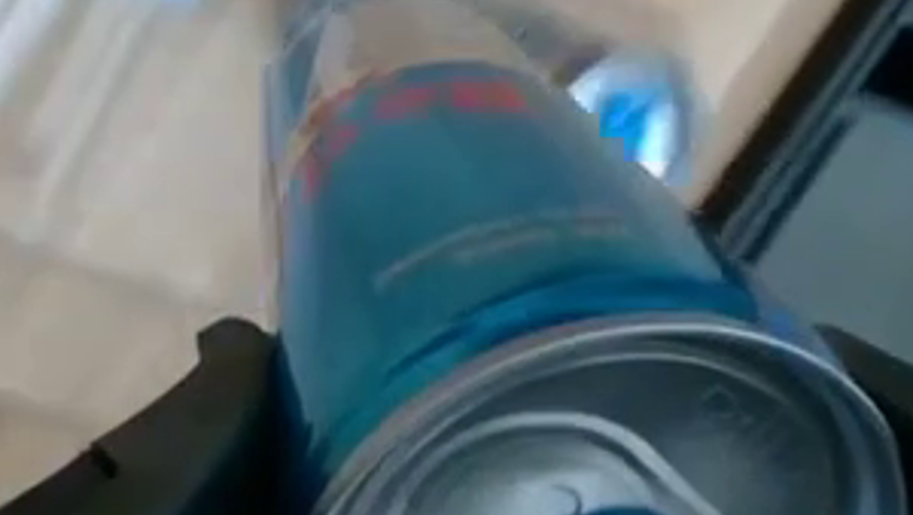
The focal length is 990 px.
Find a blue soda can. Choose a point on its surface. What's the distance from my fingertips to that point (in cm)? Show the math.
Where the fingertips would meet: pixel (571, 390), depth ~ 10.9 cm
Blue soda can: pixel (604, 486), depth ~ 8.0 cm
Ahead = object depth - fingertip depth = 8.0 - 10.9 = -2.9 cm
Right of the fingertips ~ 0.0 cm
Down from the fingertips ~ 0.3 cm
Total distance = sqrt(ahead**2 + right**2 + down**2) = sqrt((-2.9)**2 + 0.0**2 + 0.3**2) = 2.9 cm
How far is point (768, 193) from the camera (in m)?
0.455
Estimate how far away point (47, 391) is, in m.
0.323
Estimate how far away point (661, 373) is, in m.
0.078
